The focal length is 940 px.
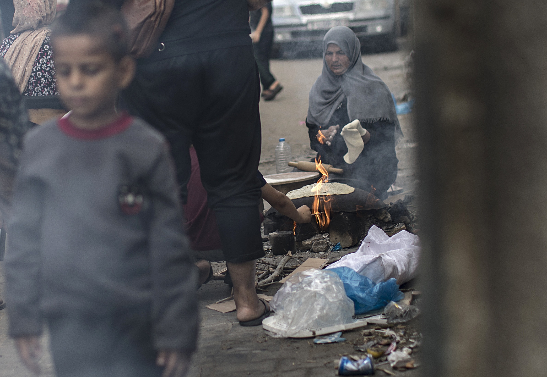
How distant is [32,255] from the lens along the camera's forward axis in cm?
228

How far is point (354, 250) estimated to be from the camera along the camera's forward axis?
574 cm

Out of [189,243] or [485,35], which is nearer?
[485,35]

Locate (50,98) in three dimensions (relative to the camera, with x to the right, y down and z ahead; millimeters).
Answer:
(-1226, -495, 5065)

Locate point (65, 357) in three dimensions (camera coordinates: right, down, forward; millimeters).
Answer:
(-516, 418, 2316)

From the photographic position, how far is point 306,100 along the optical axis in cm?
1204

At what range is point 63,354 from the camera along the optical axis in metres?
2.31

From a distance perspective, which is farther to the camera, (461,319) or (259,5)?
(259,5)

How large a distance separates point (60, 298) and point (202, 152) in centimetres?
202

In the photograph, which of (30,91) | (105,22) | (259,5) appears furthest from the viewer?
(30,91)

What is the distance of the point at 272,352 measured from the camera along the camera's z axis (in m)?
4.15

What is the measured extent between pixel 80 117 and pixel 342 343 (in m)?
2.30

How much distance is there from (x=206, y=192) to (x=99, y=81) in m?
2.34

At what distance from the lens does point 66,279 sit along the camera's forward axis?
226 centimetres

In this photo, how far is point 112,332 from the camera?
2.29 metres

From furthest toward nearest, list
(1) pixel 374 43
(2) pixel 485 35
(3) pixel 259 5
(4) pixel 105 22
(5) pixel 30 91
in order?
1. (1) pixel 374 43
2. (5) pixel 30 91
3. (3) pixel 259 5
4. (4) pixel 105 22
5. (2) pixel 485 35

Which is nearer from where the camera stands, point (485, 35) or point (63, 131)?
point (485, 35)

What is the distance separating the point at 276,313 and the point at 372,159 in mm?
1985

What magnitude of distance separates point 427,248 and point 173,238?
65cm

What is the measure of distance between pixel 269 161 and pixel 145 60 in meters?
4.69

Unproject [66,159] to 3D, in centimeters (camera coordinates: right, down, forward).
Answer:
(-50, -7, 224)

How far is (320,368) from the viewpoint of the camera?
13.0ft

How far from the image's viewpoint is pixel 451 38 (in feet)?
5.73
